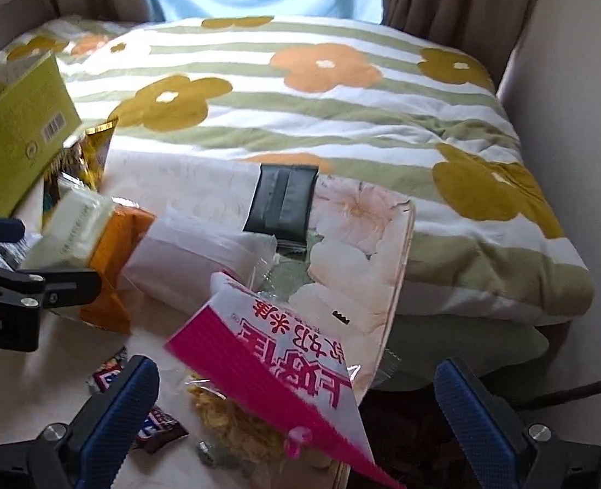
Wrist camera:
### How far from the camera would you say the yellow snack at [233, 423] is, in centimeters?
16.2

